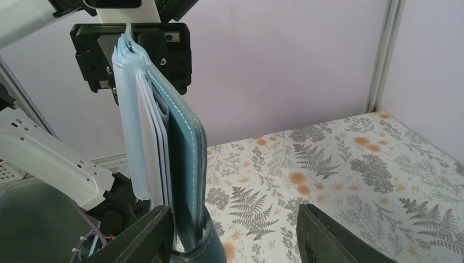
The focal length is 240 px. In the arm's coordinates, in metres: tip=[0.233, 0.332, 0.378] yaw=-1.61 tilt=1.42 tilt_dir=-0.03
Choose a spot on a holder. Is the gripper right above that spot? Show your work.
Holder: at (183, 142)
Spot straight below the gripper: below the picture
Gap right in the picture: about -0.016 m
Gap up in the picture: about 0.009 m
Picture right, in the arm's axes = (cos(yaw), sin(yaw)) = (cos(-1.61), sin(-1.61)) = (-0.039, -0.999)
Picture up, in the arm's axes = (-sin(yaw), cos(yaw)) = (0.999, -0.039)
Move = gap right * picture right + gap up * picture up = -0.016 * (-0.039, -0.999) + 0.009 * (0.999, -0.039) = (0.010, 0.016) m
Goal = tip + move = (0.233, 0.332) + (0.010, 0.016) = (0.243, 0.348) m
Length of the move = sqrt(0.010^2 + 0.016^2) = 0.019 m
Lined up (within 0.02 m)? 0.019 < 0.02, so yes
